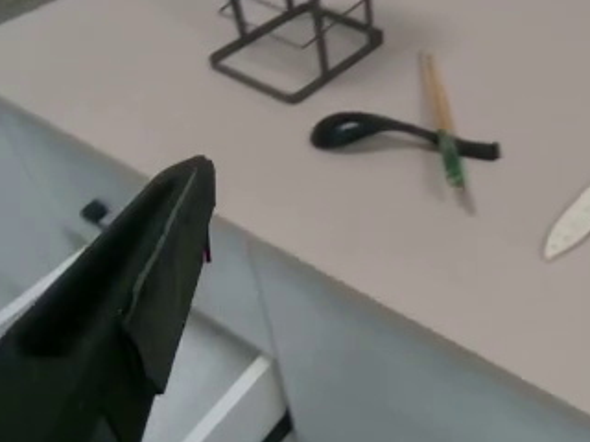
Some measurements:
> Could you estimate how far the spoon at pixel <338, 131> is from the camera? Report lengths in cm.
54.5 centimetres
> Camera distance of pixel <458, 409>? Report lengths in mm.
489 millimetres
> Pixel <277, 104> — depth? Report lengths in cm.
60.9 centimetres
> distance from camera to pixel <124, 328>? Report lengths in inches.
3.5 inches
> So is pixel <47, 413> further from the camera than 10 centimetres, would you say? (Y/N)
N
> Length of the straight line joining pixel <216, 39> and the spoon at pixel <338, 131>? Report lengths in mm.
237 millimetres
